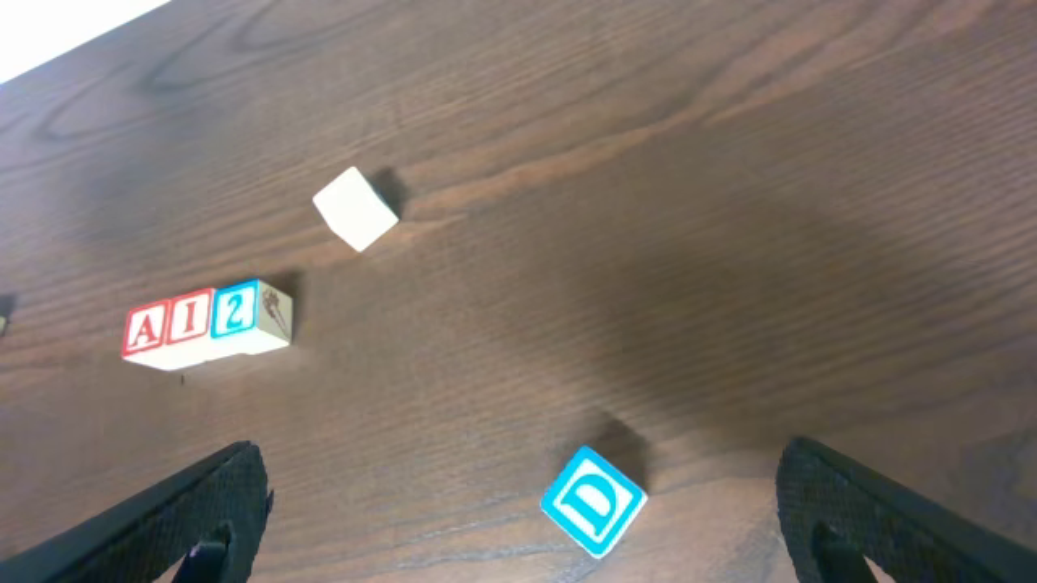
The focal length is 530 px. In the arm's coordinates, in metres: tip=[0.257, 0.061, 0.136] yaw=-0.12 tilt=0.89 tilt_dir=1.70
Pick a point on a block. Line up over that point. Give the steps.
Block: at (592, 502)
Going straight down, the gripper lands at: (604, 504)
Error right in the image ~ -0.004 m
Error up in the image ~ 0.001 m
Image right, in the arm's axes = (cos(yaw), sin(yaw)) = (cos(-0.12), sin(-0.12)) = (0.993, -0.120)
Image up, in the arm's axes = (-sin(yaw), cos(yaw)) = (0.120, 0.993)
Move = error right * image right + error up * image up = -0.004 * (0.993, -0.120) + 0.001 * (0.120, 0.993) = (-0.004, 0.001) m
Goal = tip + move = (0.257, 0.061) + (-0.004, 0.001) = (0.253, 0.062) m
Length of the move = sqrt((-0.004)**2 + 0.001**2) = 0.004 m
Lined up already (within 0.02 m)? 0.004 < 0.02, so yes
